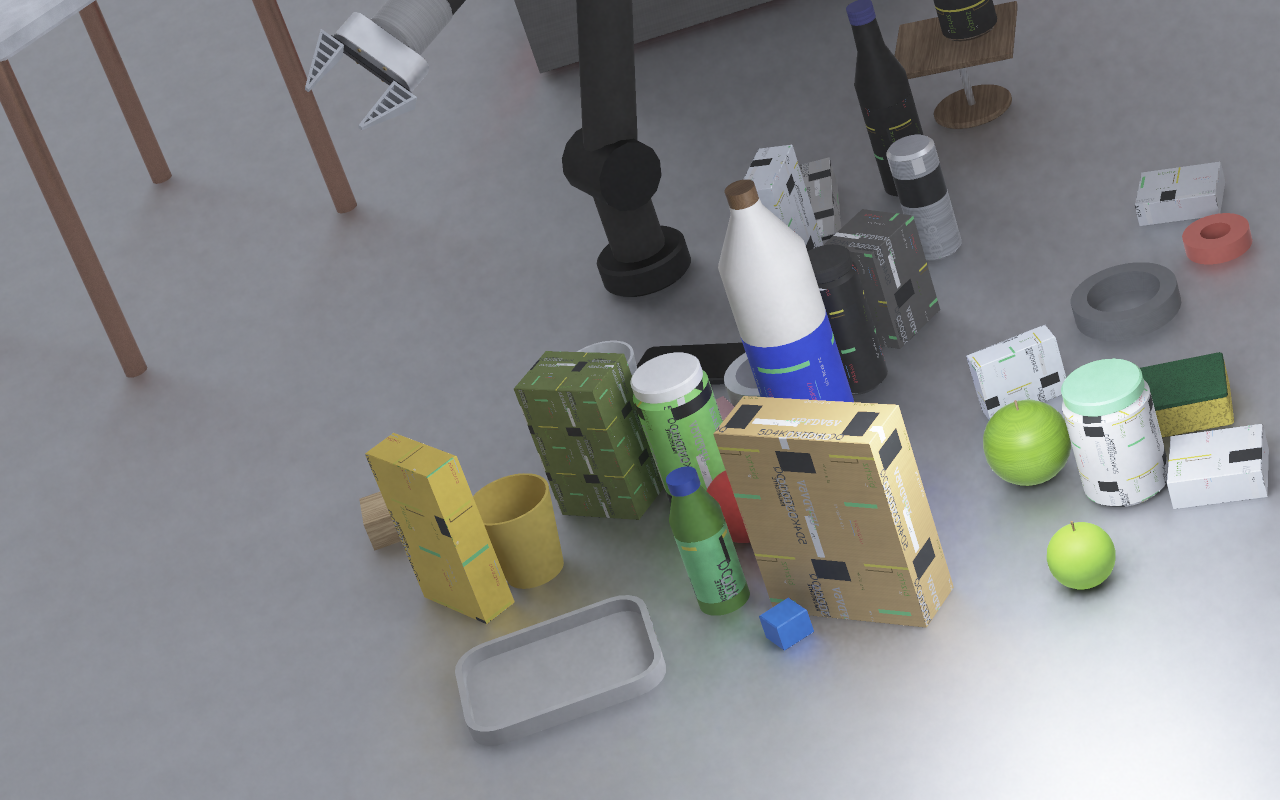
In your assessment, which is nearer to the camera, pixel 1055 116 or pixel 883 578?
pixel 883 578

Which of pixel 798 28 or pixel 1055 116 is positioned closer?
pixel 1055 116

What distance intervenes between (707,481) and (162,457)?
2.507 ft

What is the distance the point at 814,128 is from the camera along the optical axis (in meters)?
3.644

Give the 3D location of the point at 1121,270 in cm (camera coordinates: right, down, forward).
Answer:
(49.9, -13.4, 310.9)

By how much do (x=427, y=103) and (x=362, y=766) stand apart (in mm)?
1441

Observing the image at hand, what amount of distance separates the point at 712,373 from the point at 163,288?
3.007 ft

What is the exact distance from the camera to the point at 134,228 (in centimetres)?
399.3

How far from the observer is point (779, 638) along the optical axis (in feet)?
9.067

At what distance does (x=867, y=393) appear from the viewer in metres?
3.102

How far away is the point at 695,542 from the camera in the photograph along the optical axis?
9.201 ft

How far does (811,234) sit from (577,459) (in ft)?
1.402

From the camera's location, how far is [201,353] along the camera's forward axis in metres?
3.629

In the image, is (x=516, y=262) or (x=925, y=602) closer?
(x=925, y=602)

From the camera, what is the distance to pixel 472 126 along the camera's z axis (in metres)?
3.945

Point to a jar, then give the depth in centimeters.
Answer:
[849,317], 305.2 centimeters

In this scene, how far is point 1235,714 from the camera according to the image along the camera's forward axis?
2.507 metres

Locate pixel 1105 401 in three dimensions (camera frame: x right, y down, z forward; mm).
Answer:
(425, 1, 2739)
